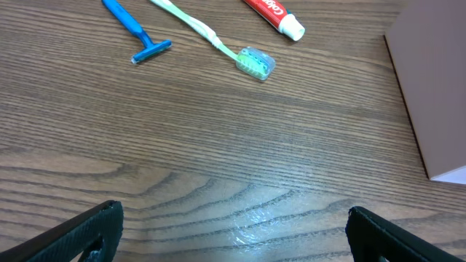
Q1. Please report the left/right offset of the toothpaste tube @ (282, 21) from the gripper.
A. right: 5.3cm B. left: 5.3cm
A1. A

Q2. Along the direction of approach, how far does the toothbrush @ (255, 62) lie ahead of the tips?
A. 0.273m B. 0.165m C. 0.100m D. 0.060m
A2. B

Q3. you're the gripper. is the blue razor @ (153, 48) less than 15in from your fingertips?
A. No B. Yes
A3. B

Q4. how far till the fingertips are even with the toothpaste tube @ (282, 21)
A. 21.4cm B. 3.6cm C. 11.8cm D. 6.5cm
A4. A

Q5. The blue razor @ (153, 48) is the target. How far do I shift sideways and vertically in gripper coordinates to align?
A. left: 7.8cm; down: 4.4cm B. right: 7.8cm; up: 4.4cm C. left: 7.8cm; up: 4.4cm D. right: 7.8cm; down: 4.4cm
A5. C

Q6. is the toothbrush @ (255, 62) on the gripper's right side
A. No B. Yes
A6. B

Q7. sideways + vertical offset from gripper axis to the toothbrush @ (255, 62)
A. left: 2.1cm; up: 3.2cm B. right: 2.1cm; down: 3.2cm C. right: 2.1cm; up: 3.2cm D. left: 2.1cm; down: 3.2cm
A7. C

